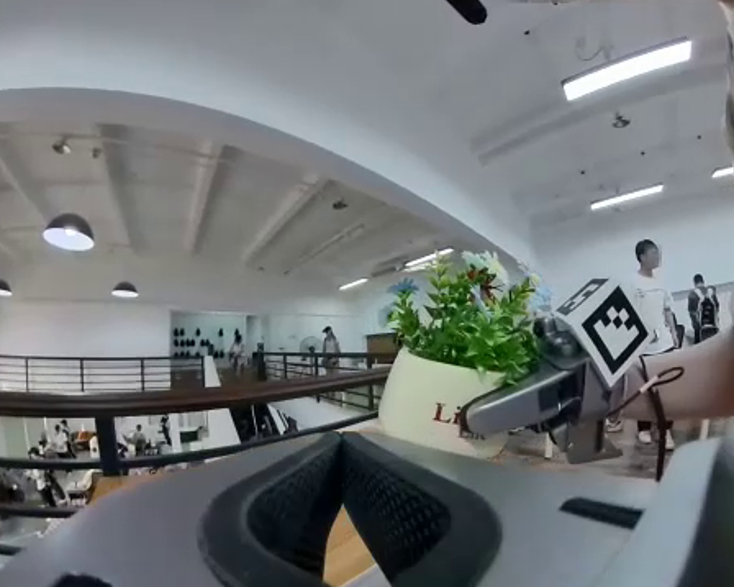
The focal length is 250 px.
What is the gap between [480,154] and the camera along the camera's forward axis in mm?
2990

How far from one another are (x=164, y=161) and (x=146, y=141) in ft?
1.466

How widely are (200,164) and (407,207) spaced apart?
120.07 inches

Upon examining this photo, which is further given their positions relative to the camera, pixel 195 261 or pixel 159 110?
pixel 195 261

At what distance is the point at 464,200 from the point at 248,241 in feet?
15.911

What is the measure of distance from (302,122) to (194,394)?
137.7cm

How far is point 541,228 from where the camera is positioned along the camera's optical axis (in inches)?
188.29

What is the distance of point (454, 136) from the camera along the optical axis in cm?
269.8

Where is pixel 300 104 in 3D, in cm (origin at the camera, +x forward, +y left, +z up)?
(120.2, 35.1, 108.3)

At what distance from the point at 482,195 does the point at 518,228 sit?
151.5 centimetres

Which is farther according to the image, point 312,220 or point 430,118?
point 312,220

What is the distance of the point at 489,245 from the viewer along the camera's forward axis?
2.784m

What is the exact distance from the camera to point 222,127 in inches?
37.32

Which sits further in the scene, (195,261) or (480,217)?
(195,261)

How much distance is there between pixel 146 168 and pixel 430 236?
5.494 metres

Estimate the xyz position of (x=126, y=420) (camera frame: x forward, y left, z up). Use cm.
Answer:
(475.4, 693.9, -362.7)

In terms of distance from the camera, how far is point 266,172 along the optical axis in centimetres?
336.4

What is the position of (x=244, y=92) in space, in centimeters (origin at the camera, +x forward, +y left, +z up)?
(97.2, 57.8, 101.8)

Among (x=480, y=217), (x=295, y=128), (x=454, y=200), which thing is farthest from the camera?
(x=480, y=217)

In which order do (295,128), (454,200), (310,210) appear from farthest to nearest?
(310,210) → (454,200) → (295,128)

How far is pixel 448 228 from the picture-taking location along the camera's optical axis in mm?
2332

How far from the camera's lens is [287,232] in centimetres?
498.5

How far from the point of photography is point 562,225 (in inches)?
175.93
